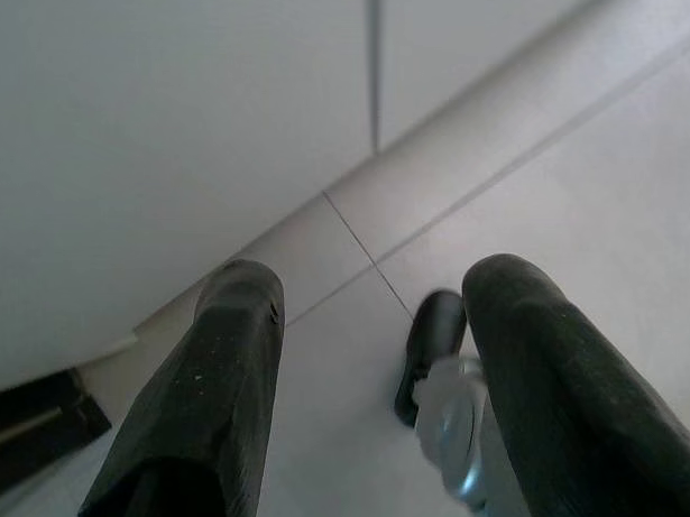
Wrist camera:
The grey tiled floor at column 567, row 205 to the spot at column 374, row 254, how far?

about 10.4 inches

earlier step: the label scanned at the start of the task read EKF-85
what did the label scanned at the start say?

the label read EKF-85.

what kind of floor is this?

it's a pale grey floor with large tiles.

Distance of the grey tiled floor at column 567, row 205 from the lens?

about 23.8 inches

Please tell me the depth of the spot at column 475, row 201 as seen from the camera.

about 24.1 inches

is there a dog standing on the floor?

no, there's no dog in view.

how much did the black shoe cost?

can't tell from the photo

